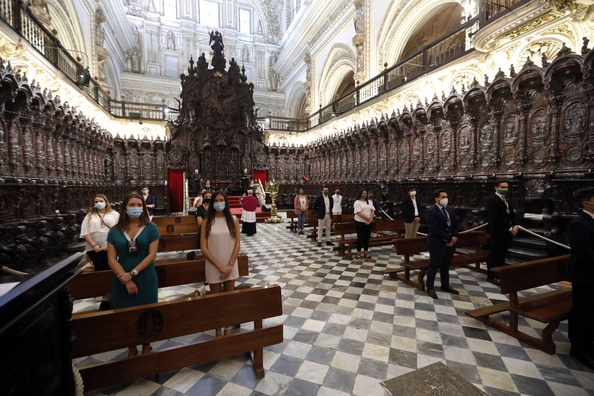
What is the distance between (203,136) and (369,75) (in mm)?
11157

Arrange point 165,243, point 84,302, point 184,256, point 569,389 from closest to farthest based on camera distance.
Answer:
point 569,389 < point 84,302 < point 165,243 < point 184,256

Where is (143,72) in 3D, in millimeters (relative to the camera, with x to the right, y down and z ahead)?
(-14020, -11445, 23484)

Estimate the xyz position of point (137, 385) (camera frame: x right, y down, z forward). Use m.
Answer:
(-1.38, 1.62, 2.23)

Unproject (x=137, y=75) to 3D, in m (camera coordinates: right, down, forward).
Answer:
(-14.31, -11.00, 23.05)

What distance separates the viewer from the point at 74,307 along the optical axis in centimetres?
359

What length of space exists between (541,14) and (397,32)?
7976 millimetres

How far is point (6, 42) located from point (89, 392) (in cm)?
916

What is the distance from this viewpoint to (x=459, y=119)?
8.29m

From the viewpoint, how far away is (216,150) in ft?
58.0

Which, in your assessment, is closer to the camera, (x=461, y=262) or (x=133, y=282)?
(x=133, y=282)

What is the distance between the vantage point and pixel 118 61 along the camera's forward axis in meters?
21.2

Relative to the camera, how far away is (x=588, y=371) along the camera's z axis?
2326mm

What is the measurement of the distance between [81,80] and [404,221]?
14859 millimetres

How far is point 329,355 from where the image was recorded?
2.61 meters

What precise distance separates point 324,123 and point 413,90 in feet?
26.4

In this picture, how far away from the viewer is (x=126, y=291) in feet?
7.80

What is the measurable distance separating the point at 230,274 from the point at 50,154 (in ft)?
31.0

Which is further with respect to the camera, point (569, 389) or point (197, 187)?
point (197, 187)

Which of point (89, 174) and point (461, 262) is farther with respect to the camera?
point (89, 174)

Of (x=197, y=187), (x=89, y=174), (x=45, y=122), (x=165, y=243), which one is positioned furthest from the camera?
(x=197, y=187)

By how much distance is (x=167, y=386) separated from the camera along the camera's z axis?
222cm

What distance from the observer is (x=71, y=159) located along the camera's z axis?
10.1 m
